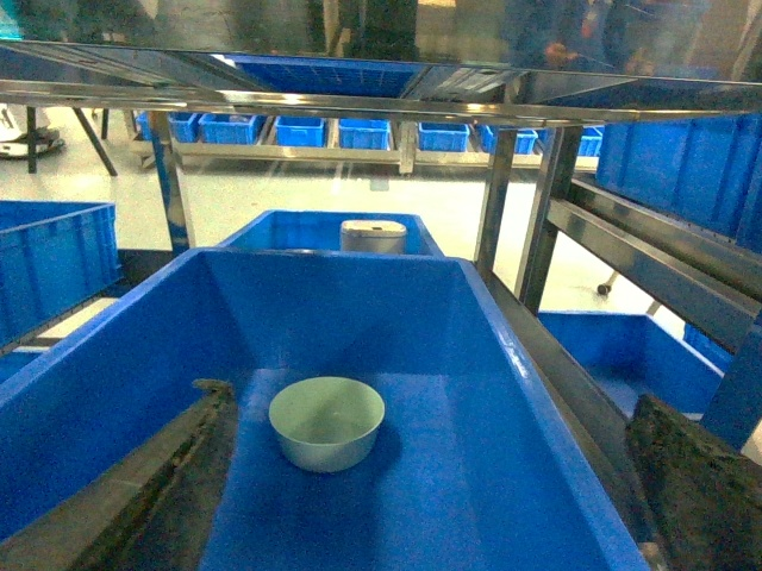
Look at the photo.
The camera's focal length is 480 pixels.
[request] Measured side to side, is the green bowl larger than 3.2 in? Write 1 for yes and 0 for no.
[reply] 1
[request] From where this photo was taken, how far away is the big blue crate? A rough figure will do.
[reply] about 15 in
